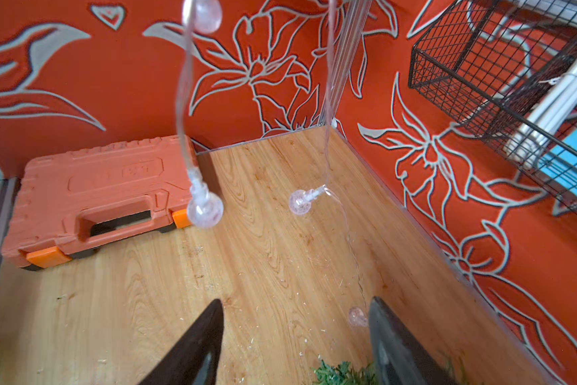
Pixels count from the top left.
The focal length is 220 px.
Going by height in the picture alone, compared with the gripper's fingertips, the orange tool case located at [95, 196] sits higher.
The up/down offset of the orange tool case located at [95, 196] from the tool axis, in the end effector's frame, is 101 mm down.
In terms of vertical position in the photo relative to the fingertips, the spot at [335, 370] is further down.
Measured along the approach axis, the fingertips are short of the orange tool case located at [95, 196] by 258 mm.
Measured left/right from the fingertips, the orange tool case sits 338 mm left.
